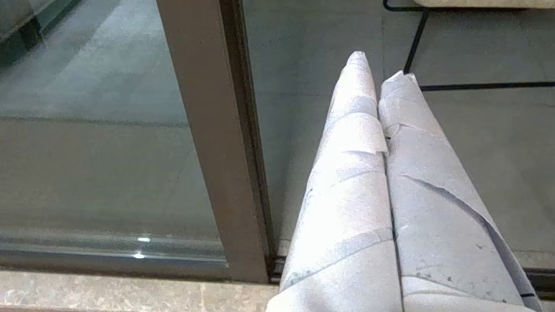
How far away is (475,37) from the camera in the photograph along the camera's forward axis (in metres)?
1.74

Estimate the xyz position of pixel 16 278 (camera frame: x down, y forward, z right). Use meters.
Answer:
(0.278, 1.163, -0.590)

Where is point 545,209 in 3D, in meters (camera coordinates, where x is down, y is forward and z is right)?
(0.147, 1.199, 0.729)

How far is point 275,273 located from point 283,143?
1.570 ft

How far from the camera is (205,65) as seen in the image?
67.9cm

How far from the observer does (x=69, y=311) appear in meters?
1.09

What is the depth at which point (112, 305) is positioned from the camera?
108.6cm

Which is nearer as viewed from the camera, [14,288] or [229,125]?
[229,125]

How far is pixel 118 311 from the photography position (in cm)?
107.5

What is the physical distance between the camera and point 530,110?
144.9cm

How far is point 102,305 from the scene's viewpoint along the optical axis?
42.87 inches

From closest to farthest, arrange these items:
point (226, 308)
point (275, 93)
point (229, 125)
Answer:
point (229, 125) < point (226, 308) < point (275, 93)

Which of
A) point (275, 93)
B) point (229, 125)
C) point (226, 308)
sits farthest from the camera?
point (275, 93)

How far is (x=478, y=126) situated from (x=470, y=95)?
0.503 feet

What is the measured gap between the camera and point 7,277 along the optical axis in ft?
3.84

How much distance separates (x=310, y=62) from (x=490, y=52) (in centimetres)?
68.6

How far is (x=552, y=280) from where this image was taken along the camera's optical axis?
101.9cm

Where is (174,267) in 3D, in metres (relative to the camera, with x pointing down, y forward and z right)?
(0.249, 1.096, -0.224)

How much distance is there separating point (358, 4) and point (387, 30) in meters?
0.23

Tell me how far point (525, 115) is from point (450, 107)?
245 mm

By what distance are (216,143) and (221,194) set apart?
0.13 meters

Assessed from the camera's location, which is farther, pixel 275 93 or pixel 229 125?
pixel 275 93
